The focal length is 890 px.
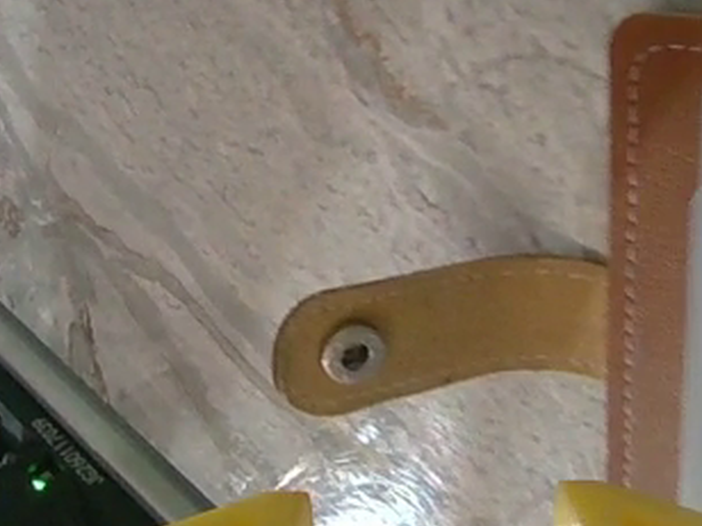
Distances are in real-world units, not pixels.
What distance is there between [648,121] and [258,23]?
8.8 centimetres

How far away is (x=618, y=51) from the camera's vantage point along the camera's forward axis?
0.372 ft

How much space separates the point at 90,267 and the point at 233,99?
115mm

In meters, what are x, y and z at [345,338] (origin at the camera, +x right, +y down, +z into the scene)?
(-0.001, 0.011, 0.134)

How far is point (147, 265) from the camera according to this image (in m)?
0.254

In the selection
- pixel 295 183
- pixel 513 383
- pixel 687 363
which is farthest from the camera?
pixel 295 183

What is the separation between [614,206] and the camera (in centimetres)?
12.3

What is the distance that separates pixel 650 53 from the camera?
10.9 centimetres

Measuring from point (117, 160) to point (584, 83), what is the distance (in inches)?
5.90

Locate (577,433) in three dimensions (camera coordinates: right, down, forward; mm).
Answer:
(40, 30, 157)

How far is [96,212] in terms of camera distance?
0.864 ft

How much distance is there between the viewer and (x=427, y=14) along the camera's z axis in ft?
0.463

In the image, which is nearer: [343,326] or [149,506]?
[343,326]

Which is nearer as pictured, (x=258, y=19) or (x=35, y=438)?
(x=258, y=19)

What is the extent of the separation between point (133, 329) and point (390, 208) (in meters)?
0.136

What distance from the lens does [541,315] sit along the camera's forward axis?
5.67 inches

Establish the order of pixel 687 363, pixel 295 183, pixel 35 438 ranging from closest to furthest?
pixel 687 363, pixel 295 183, pixel 35 438

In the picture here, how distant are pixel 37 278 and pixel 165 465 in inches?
3.11

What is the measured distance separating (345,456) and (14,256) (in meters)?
0.168

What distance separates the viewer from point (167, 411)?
286mm

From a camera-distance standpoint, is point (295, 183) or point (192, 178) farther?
point (192, 178)

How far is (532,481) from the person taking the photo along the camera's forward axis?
172 mm

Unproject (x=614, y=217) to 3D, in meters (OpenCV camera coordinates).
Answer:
(0.037, -0.006, 0.123)
